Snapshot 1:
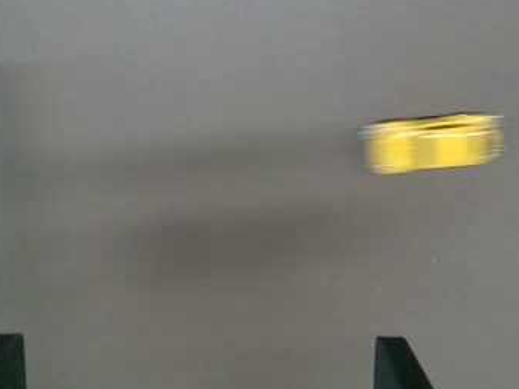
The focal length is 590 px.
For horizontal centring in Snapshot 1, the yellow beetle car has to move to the left.
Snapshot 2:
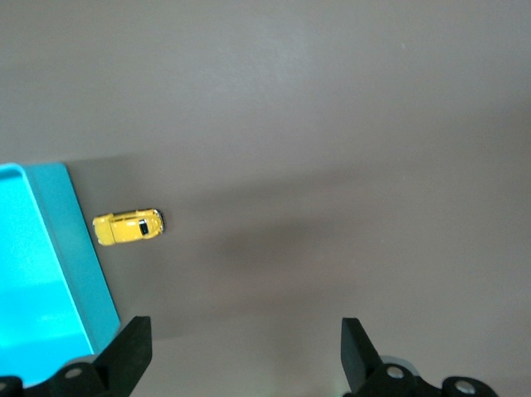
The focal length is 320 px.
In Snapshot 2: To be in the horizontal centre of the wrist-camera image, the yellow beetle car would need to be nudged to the right.
